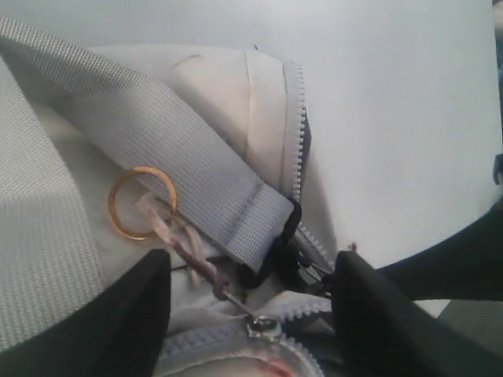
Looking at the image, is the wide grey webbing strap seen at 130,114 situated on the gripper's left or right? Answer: Easy: left.
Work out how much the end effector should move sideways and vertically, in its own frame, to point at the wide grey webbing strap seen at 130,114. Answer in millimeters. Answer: Move the gripper 54 mm to the left and 36 mm up.
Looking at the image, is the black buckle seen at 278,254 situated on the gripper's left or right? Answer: Easy: right.
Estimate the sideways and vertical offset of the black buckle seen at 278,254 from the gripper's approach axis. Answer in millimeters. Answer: To line the gripper up with the black buckle seen at 278,254 in its own frame, it should move 14 mm to the right and 47 mm down.
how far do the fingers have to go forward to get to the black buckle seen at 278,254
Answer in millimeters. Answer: Roughly 85 mm ahead of the tips.
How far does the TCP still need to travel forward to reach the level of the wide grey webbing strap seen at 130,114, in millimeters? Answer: About 65 mm, forward only.
